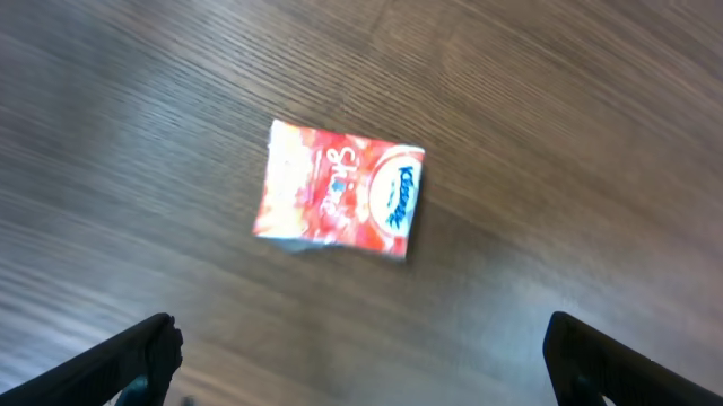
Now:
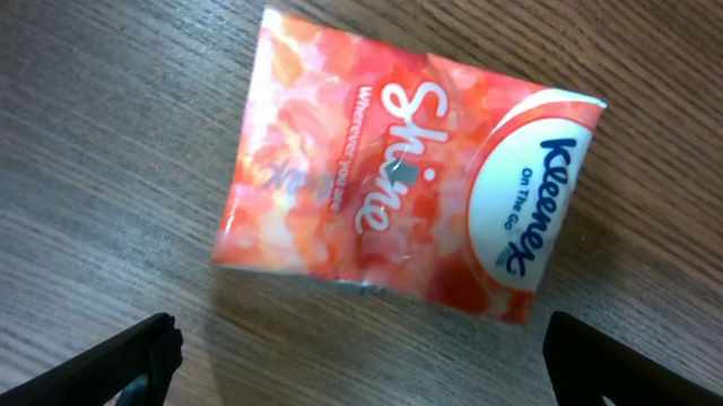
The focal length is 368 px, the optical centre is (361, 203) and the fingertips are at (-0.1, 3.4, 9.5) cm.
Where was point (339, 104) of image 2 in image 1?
[309, 158]
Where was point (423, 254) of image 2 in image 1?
[352, 222]
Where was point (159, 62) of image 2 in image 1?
[209, 143]
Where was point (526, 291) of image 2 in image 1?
[401, 236]
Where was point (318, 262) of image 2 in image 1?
[304, 230]
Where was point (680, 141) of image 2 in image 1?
[480, 165]
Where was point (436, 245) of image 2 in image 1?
[357, 217]
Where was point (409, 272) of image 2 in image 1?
[347, 231]
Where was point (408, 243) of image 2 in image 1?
[345, 217]
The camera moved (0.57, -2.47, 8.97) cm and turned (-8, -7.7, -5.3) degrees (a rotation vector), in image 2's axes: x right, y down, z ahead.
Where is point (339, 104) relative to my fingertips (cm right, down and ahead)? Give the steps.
Same point in image 1: (309, 158)
Lens distortion: small
With the camera's turn undone = (309, 158) rotated by (8, 7.7, 5.3) degrees = (365, 103)
Shift in x = 365 - 339 = 26 px
Pixels from centre = 365 - 361 = 4 px
Depth = (focal length × move right - pixels from centre × move ahead) / shift = (368 × 0.57 - 4 × 8.97) / 26 = (209.76 - 35.88) / 26 = 173.88 / 26 = 6.7 cm
Right of the camera = (x - centre x) × depth / focal length = (339 - 361) × 6.7 / 368 = -0.4 cm
Down from the camera = (y - centre y) × depth / focal length = (104 - 203) × 6.7 / 368 = -1.8 cm
Offset = (right, down, depth) - fingertips = (-0.4, -1.8, 6.7) - (-0.1, 3.4, 9.5) = (-0.3, -5.2, -2.8) cm
Between the fingers? no
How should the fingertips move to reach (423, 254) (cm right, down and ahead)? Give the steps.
Same point in image 1: (352, 222)
Lens distortion: small
With the camera's turn undone = (352, 222) rotated by (8, 7.7, 5.3) degrees = (402, 172)
Shift in y = 172 - 254 = -82 px
Pixels from centre = 172 - 203 = -31 px
Depth = (focal length × move down - pixels from centre × move ahead) / shift = (368 × (-2.47) - (-31) × 8.97) / (-82) = (-908.96 - (-278.07)) / (-82) = -630.89 / (-82) = 7.7 cm
Right of the camera = (x - centre x) × depth / focal length = (423 - 361) × 7.7 / 368 = 1.3 cm
Down from the camera = (y - centre y) × depth / focal length = (254 - 203) × 7.7 / 368 = 1.1 cm
Offset = (right, down, depth) - fingertips = (1.3, 1.1, 7.7) - (-0.1, 3.4, 9.5) = (1.4, -2.3, -1.8) cm
Between the fingers? no
